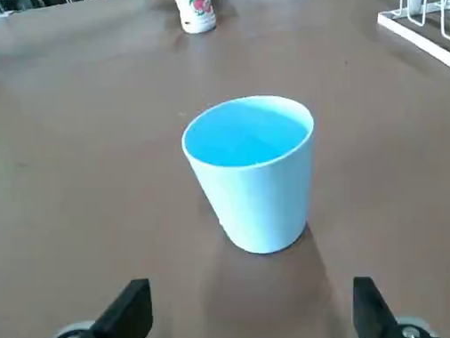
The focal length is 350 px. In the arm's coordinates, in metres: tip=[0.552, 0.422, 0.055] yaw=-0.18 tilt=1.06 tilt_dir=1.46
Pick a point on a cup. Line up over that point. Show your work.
Cup: at (251, 173)
Spot straight below the gripper: (270, 336)
Offset right in the picture ≈ 0.000 m
Offset up in the picture ≈ 0.046 m
Picture right, in the arm's axes = (cos(yaw), sin(yaw)) = (cos(-0.18), sin(-0.18)) = (0.984, -0.179)
Picture up, in the arm's axes = (-sin(yaw), cos(yaw)) = (0.179, 0.984)
Move = offset right × picture right + offset up × picture up = 0.000 × (0.984, -0.179) + 0.046 × (0.179, 0.984) = (0.008, 0.045) m
Goal = tip + move = (0.552, 0.422) + (0.008, 0.045) = (0.560, 0.467) m
Distance to move = √(0.008² + 0.045²) = 0.046 m
Already lined up (within 0.02 m)? 0.046 ≥ 0.02, so no
